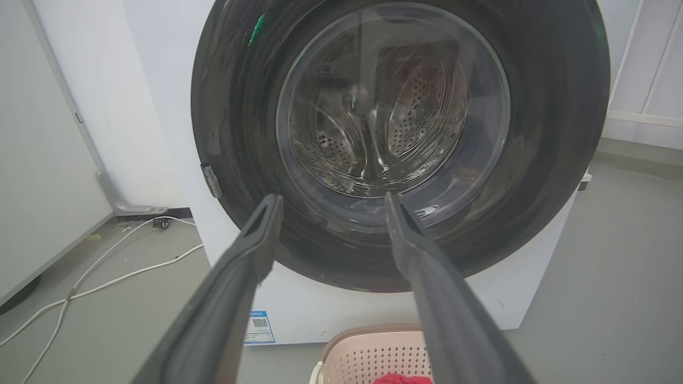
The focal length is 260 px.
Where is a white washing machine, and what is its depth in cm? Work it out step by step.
Position in the image: (335, 102)
Opposite edges: (178, 172), (584, 172)
Apparent size = 584 - 178 = 406 px
Actual size ≈ 54.5 cm
Distance = focal length * actual size / apparent size = 260 * 54.5 / 406 = 34.9 cm
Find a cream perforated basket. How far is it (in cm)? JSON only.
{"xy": [368, 352], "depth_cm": 47.7}
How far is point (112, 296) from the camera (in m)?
0.76
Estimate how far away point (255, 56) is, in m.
0.29
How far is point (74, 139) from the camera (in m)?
0.89
